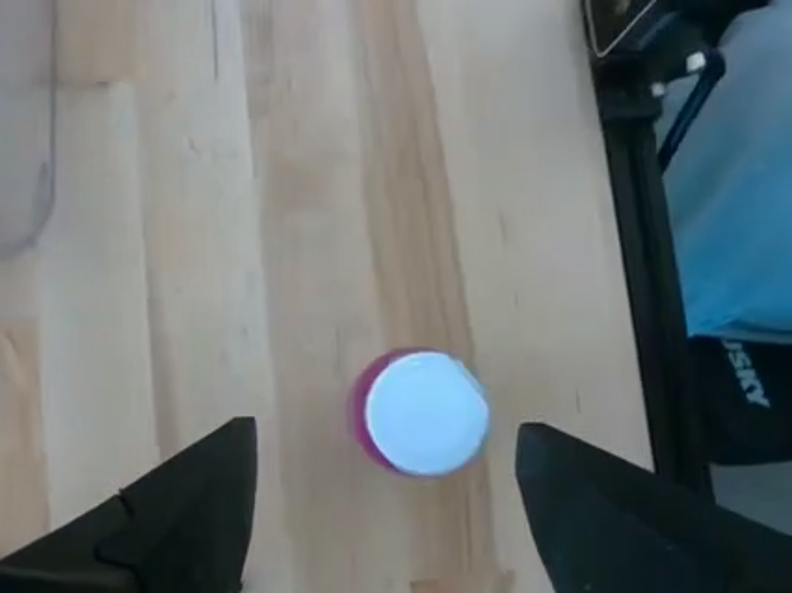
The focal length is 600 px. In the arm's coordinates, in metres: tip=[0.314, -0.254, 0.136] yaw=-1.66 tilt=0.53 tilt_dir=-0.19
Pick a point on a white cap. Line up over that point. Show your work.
White cap: pixel (421, 413)
Spot straight below the gripper: (374, 445)
Gap right in the picture: about 0.010 m
Gap up in the picture: about 0.007 m
Picture right, in the arm's axes = (cos(yaw), sin(yaw)) = (cos(-1.66), sin(-1.66)) = (-0.089, -0.996)
Picture up, in the arm's axes = (-sin(yaw), cos(yaw)) = (0.996, -0.089)
Move = gap right * picture right + gap up * picture up = 0.010 * (-0.089, -0.996) + 0.007 * (0.996, -0.089) = (0.006, -0.011) m
Target = tip + move = (0.314, -0.254) + (0.006, -0.011) = (0.320, -0.265) m
Length of the move = sqrt(0.006^2 + (-0.011)^2) = 0.013 m
Lined up before the move (within 0.02 m)? 0.013 < 0.02, so yes
